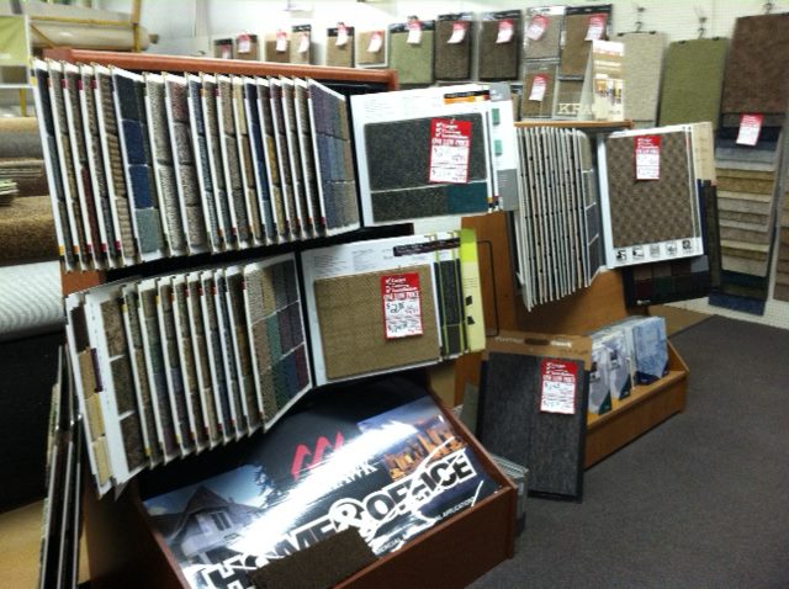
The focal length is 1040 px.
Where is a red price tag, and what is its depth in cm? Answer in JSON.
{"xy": [401, 304], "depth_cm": 349.4}
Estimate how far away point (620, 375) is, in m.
4.471
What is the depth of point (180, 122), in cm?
296.6
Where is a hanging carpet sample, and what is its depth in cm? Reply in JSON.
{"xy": [538, 408], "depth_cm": 412.3}
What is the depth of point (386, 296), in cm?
348.3
